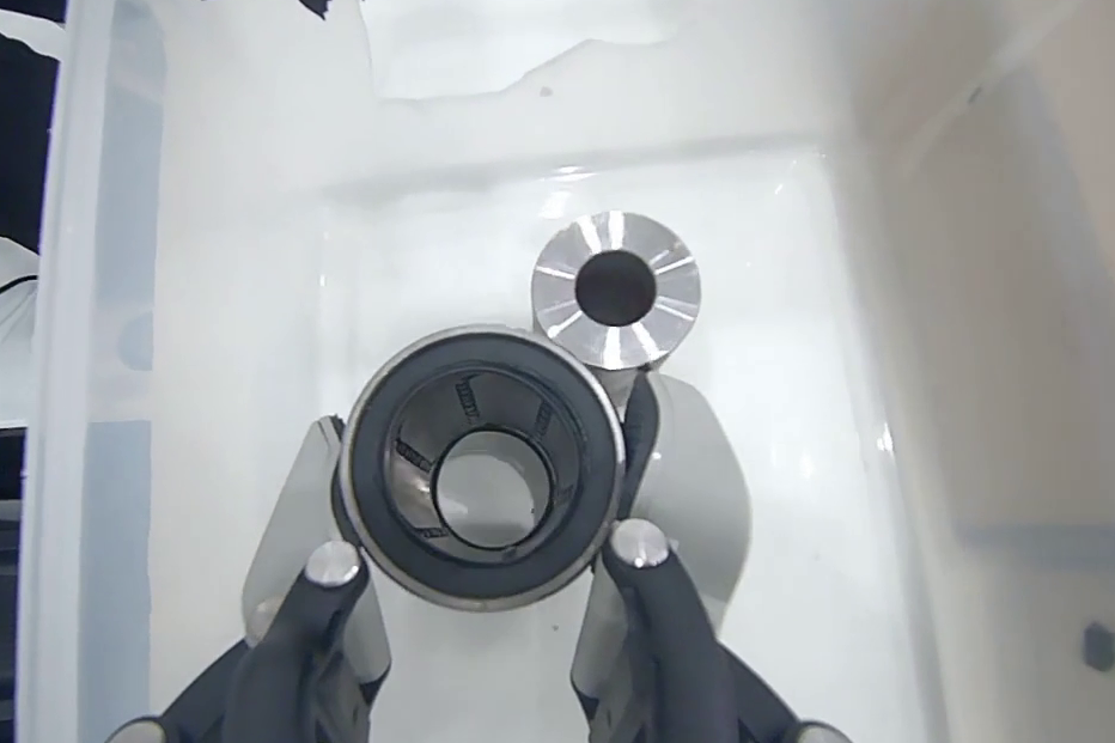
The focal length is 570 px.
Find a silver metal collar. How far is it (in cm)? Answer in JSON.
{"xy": [562, 290], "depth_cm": 13.0}
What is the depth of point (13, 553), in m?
0.48
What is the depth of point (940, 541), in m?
0.15
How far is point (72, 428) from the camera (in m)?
0.08
